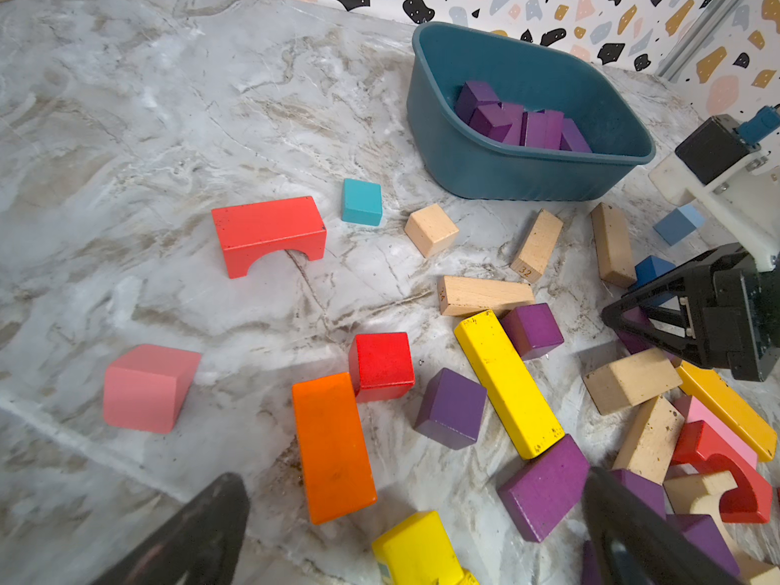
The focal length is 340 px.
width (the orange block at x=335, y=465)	3 cm
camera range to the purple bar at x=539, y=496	19 cm
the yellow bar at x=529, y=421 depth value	21 cm
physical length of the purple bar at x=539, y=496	6 cm
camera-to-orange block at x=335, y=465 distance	15 cm
